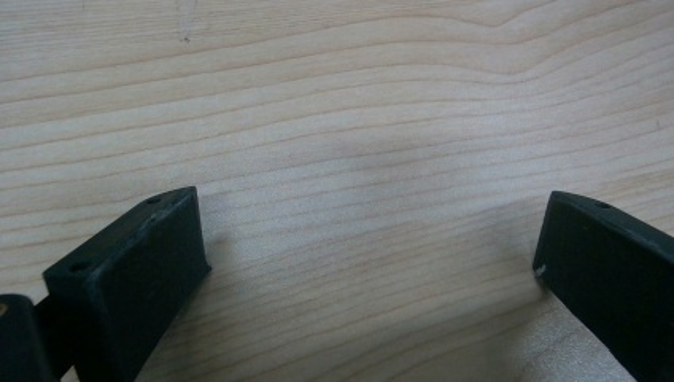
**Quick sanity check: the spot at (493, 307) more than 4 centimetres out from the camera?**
Yes.

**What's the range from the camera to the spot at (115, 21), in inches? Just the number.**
5.4

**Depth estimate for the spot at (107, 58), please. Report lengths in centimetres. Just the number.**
12.8

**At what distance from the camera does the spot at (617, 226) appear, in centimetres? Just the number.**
6.5

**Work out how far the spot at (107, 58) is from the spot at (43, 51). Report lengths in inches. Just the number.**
1.0

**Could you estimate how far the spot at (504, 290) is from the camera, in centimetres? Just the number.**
9.4

